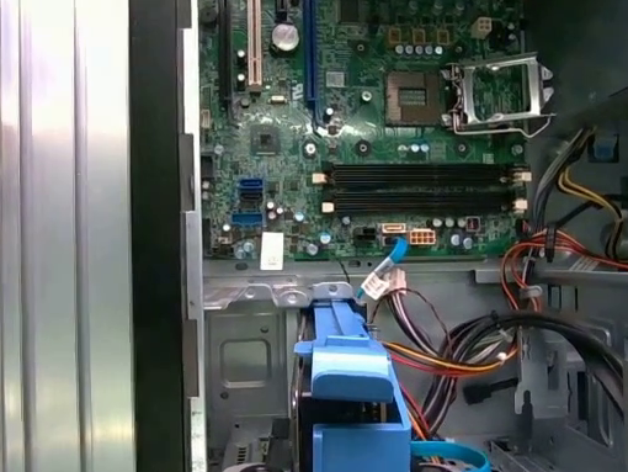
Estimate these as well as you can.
What is the distance between the camera and the point at (240, 125) in cm? Answer: 35.1 centimeters
Can you tell me whether the point at (76, 467) or the point at (323, 466) is closer to the camera? Answer: The point at (323, 466)
What is the depth value of the point at (384, 126) in cm? Answer: 36.1 centimeters
